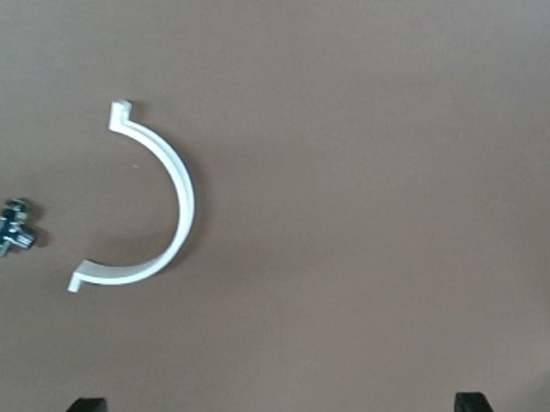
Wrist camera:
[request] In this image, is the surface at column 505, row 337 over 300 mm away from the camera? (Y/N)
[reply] Y.
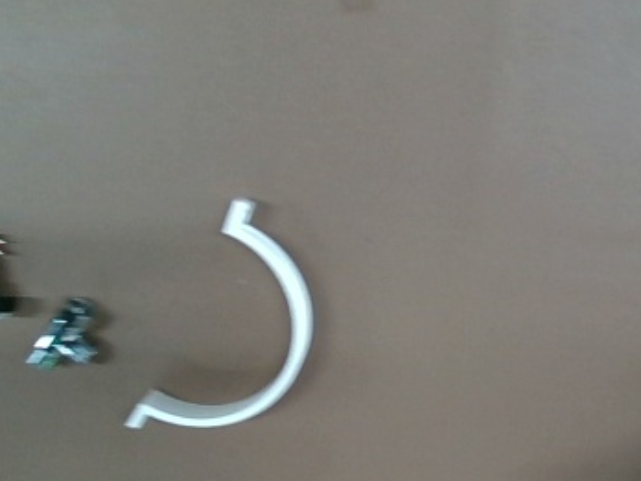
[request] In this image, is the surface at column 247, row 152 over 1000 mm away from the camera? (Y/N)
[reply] N.
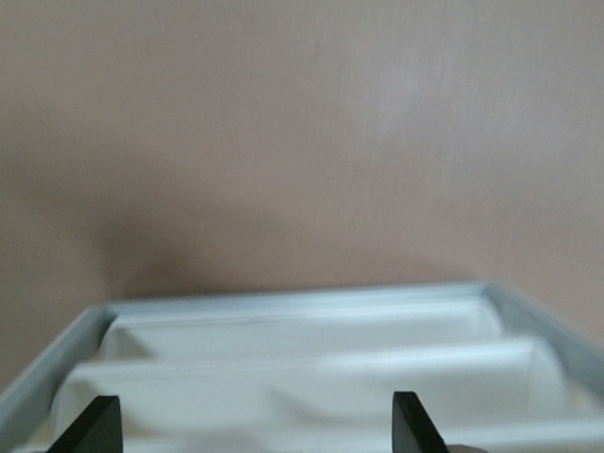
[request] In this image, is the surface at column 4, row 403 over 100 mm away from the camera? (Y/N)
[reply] Y.
